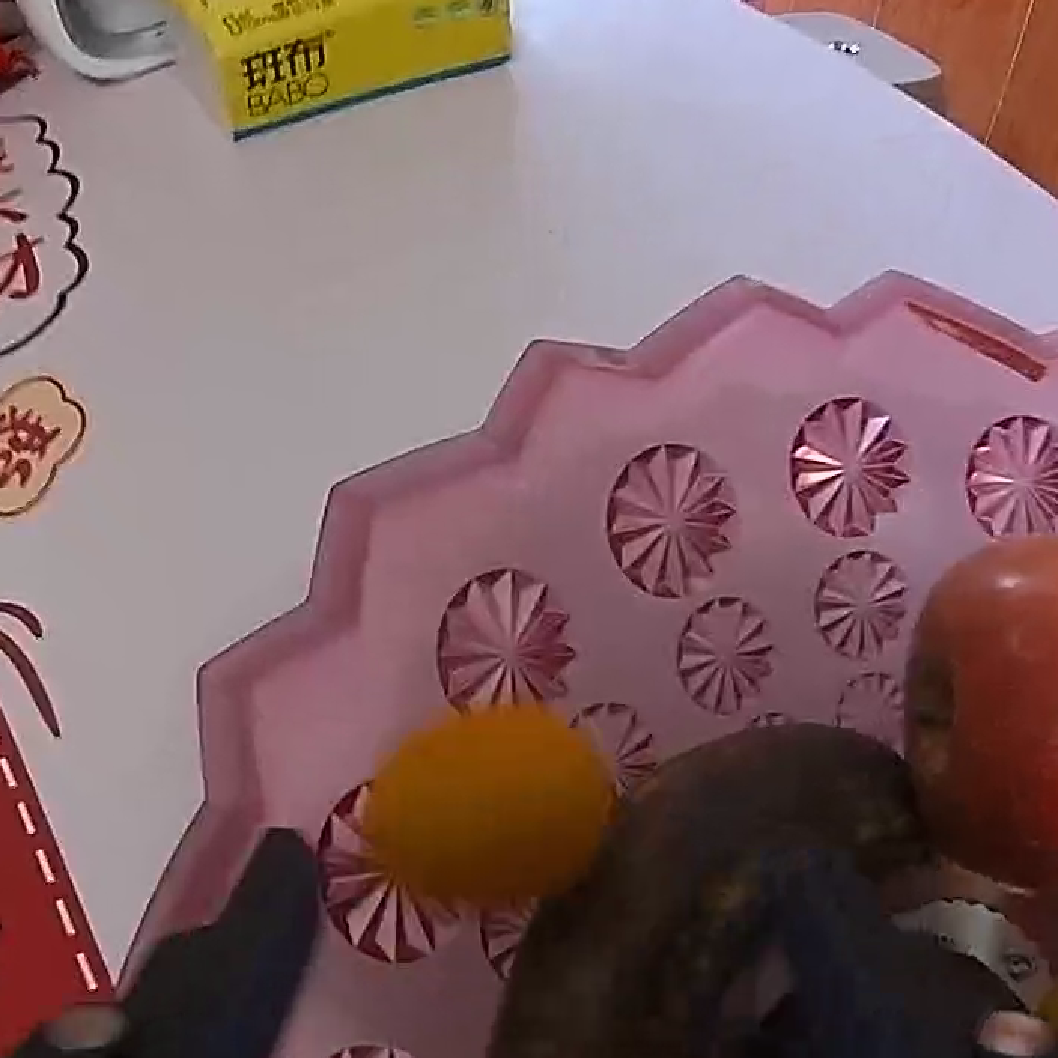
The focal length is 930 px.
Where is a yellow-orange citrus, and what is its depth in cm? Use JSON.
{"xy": [491, 802], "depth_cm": 12.5}
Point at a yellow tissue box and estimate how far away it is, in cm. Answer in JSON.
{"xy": [346, 18], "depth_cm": 31.1}
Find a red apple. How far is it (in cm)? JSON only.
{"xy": [1057, 711], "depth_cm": 13.6}
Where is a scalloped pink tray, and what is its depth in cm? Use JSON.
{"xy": [696, 319], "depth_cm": 17.0}
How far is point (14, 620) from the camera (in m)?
0.213
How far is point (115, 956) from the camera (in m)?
0.171
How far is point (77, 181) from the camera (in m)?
0.326
